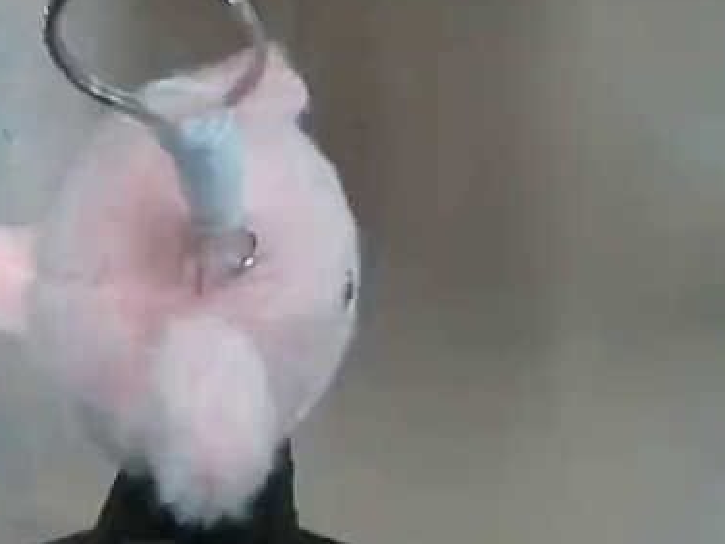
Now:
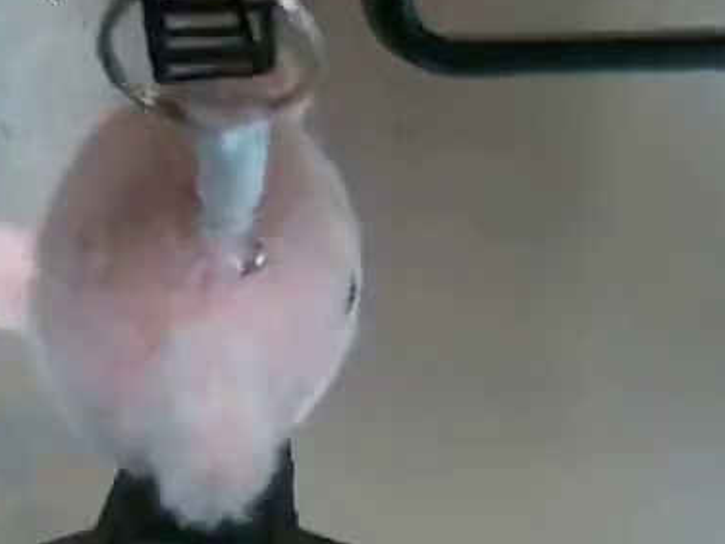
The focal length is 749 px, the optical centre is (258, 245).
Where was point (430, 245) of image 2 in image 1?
[401, 235]
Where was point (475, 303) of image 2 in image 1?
[446, 291]
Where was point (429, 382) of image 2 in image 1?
[409, 371]
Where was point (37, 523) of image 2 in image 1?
[34, 531]
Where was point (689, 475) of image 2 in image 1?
[668, 461]
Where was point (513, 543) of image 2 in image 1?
[506, 539]
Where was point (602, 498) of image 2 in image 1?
[587, 488]
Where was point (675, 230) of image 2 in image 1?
[624, 215]
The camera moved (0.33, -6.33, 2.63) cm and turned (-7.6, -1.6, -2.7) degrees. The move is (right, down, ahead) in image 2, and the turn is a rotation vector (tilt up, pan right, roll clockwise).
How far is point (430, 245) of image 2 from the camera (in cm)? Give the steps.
Match in image 1: (401, 235)
Lens distortion: small
Corrected for the turn = (401, 235) rotated by (7.6, 1.6, 2.7) degrees = (427, 142)
Parallax in y = 142 − 245 = -103 px
Pixels from centre = 142 − 245 = -103 px
Depth = (focal length × move down − pixels from centre × move ahead) ÷ parallax = (749 × (-6.33) − (-103) × 2.63) ÷ (-103) = (-4741.17 − (-270.89)) ÷ (-103) = -4470.28 ÷ (-103) = 43.4 cm
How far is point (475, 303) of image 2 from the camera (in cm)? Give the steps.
Match in image 1: (446, 291)
Lens distortion: small
Corrected for the turn = (446, 291) rotated by (7.6, 1.6, 2.7) degrees = (468, 201)
Parallax in y = 201 − 303 = -102 px
Pixels from centre = 201 − 245 = -44 px
Depth = (focal length × move down − pixels from centre × move ahead) ÷ parallax = (749 × (-6.33) − (-44) × 2.63) ÷ (-102) = (-4741.17 − (-115.72)) ÷ (-102) = -4625.45 ÷ (-102) = 45.3 cm
